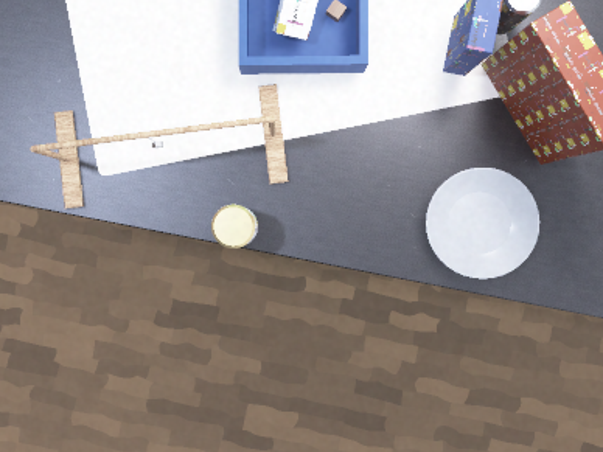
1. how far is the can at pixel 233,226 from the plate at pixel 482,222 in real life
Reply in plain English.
It's about 0.41 metres.
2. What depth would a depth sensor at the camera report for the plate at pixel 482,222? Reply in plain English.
The camera is 1.35 metres from the plate at pixel 482,222.
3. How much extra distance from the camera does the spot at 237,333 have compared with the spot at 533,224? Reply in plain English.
By about 0.81 metres.
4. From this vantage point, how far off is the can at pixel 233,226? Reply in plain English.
It's about 1.22 metres away.
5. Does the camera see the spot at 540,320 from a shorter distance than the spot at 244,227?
No
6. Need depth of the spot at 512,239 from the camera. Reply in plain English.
Depth: 1.35 metres.
